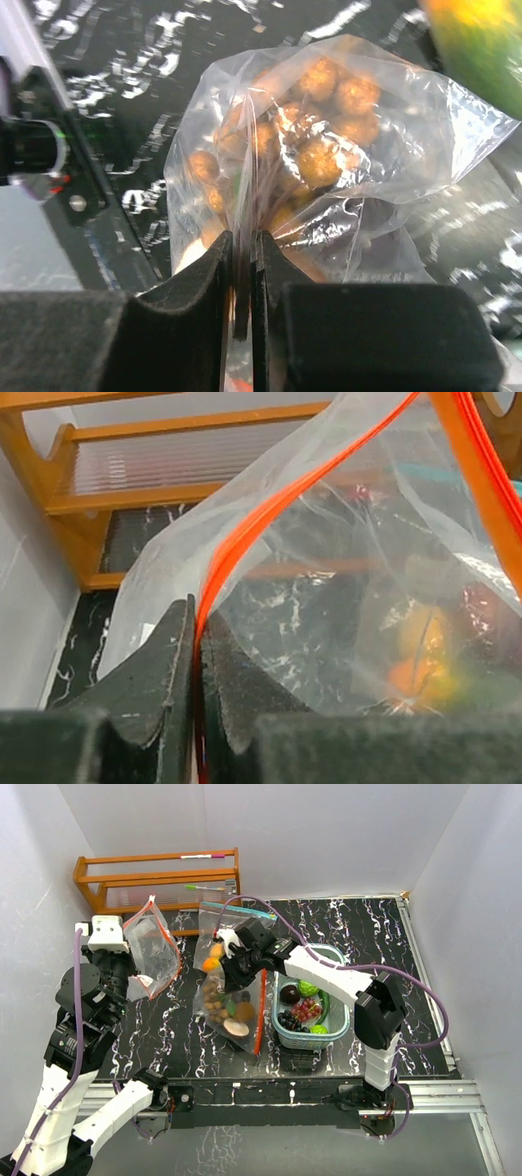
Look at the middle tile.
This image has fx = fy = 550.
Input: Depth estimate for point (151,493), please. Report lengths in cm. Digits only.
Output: 56.1
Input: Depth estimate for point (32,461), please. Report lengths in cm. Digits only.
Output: 52.8
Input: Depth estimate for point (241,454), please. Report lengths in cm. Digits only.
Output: 60.5
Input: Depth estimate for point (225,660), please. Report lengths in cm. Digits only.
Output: 10.1
